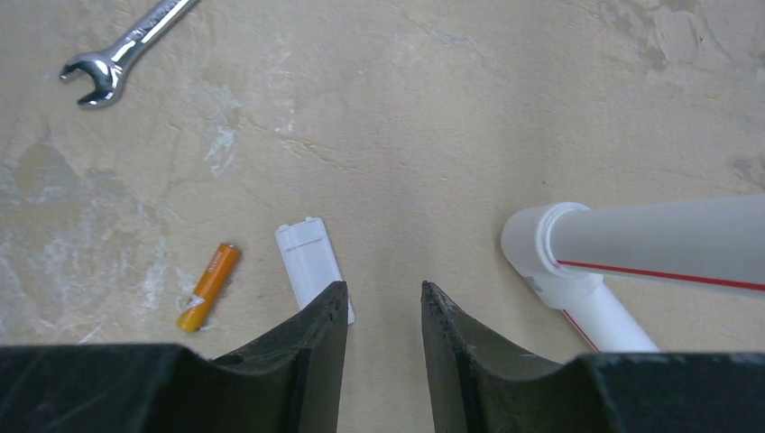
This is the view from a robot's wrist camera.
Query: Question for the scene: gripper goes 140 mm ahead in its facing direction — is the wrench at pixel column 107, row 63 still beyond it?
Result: No.
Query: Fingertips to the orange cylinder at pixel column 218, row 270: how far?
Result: 8 cm.
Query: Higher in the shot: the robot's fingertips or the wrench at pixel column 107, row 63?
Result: The wrench at pixel column 107, row 63.
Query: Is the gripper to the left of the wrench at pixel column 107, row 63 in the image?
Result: No.
